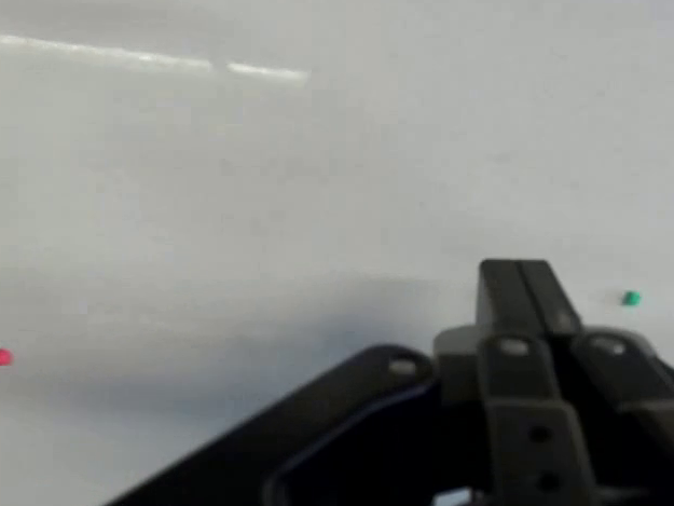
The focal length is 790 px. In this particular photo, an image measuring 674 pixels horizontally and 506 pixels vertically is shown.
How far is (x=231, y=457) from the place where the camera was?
100 millimetres

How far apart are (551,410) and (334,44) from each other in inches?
4.68

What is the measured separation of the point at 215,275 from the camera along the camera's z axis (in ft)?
0.702

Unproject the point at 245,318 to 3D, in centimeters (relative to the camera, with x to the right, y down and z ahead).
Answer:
(-2.5, 1.8, 21.9)

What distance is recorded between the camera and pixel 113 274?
0.214 m

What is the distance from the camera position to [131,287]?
0.707 feet

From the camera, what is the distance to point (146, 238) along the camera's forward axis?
210 millimetres

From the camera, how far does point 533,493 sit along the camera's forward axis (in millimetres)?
86

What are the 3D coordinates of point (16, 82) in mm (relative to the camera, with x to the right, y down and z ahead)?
(-78, -42, 196)

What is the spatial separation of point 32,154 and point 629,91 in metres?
0.151

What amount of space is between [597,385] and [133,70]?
0.135m

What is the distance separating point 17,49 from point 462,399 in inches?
5.50

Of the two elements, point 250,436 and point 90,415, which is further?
point 90,415

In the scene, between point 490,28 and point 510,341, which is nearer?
point 510,341

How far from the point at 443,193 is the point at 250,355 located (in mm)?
70

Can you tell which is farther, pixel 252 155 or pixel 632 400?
pixel 252 155

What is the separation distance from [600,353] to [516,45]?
96mm

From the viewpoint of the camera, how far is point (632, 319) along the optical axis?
218 mm

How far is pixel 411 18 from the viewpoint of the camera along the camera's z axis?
0.189 m

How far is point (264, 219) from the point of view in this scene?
8.20 inches

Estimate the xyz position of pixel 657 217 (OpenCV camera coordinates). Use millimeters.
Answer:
(86, -9, 208)

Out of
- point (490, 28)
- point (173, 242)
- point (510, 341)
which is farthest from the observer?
point (173, 242)

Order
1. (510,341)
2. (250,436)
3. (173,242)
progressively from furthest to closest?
(173,242) → (510,341) → (250,436)
